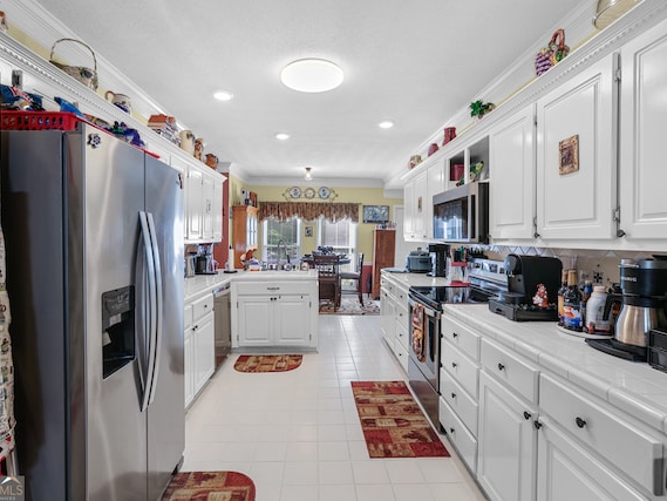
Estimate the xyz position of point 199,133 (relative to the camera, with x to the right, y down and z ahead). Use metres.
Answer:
(-1.58, -1.39, 4.14)

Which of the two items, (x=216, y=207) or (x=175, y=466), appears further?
(x=216, y=207)

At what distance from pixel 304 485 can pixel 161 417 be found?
834 millimetres

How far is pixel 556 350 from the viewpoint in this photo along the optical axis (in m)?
1.35

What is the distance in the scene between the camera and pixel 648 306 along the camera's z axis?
124 centimetres

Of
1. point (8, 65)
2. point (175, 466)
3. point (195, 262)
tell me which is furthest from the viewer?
point (195, 262)

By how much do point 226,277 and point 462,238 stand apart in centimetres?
236

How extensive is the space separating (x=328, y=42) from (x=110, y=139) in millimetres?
1531

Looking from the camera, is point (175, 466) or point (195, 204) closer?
point (175, 466)

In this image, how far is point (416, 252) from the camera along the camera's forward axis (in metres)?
4.40

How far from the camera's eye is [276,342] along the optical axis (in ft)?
12.7

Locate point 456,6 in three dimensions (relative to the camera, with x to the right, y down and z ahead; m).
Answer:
(0.64, -1.27, 1.86)

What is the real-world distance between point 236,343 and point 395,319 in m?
1.75

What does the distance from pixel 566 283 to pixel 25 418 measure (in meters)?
2.26

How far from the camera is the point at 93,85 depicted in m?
1.92

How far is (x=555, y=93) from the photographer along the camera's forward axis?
5.86ft

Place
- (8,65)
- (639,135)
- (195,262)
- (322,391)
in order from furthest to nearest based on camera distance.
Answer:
(195,262) > (322,391) > (8,65) > (639,135)

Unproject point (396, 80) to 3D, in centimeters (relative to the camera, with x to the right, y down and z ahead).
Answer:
(49, -131, 274)

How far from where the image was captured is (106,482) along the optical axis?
47.9 inches

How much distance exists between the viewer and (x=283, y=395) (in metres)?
2.92

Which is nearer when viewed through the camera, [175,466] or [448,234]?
[175,466]

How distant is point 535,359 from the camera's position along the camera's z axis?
4.46 ft

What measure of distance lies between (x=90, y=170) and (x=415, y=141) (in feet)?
13.3
